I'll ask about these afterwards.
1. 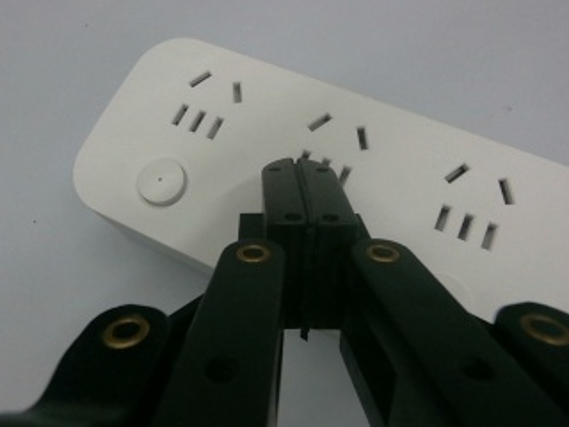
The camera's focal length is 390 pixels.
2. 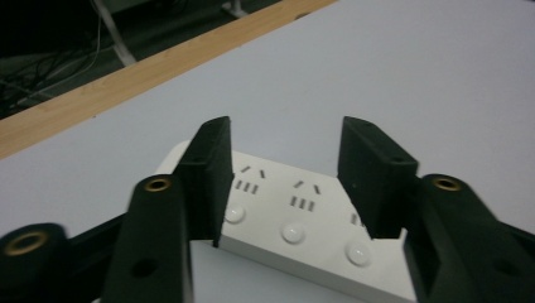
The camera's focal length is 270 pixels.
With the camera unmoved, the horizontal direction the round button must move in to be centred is left.
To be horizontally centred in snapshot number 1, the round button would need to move right.
